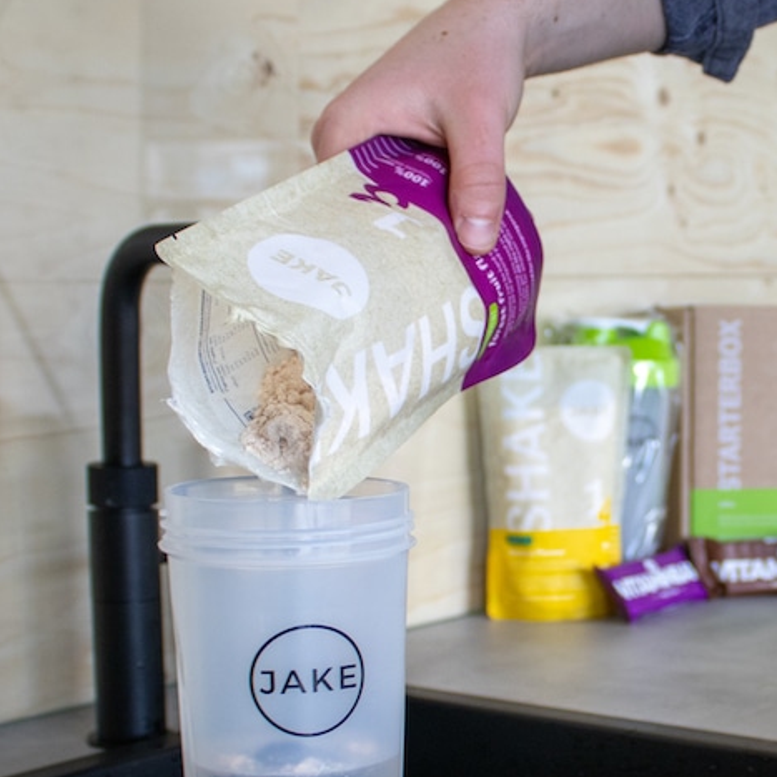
Input: Which is the far one, the spot at pixel (569, 208) or the spot at pixel (355, 556)?
Output: the spot at pixel (569, 208)
Input: Is it the shake powder pouch at pixel (341, 316) or the spot at pixel (687, 343) that's closer to the camera?
Output: the shake powder pouch at pixel (341, 316)
Input: Is distance camera to the spot at pixel (368, 731) smaller than 50 cm?
Output: no
Input: How far is it from the spot at pixel (368, 731) over to the shake powder pouch at pixel (341, 316) (centimetres)?
Output: approx. 16.0 cm
Input: I need the actual distance from the spot at pixel (687, 343) to the spot at pixel (569, 208), not the on-screen one. Use centimetres.
Output: approx. 13.3 cm
